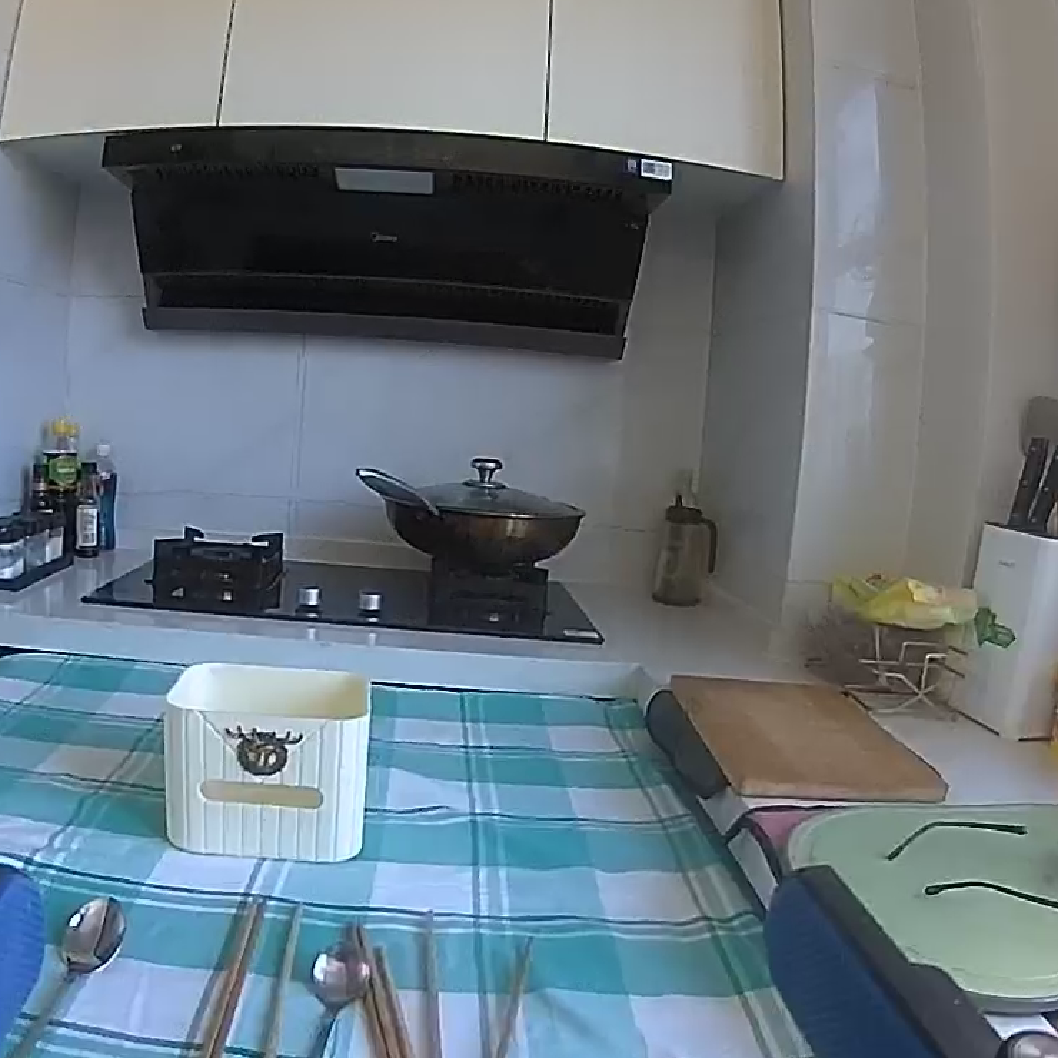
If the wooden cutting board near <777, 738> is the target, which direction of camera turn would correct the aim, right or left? Right
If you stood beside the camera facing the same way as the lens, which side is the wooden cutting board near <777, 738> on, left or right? Right
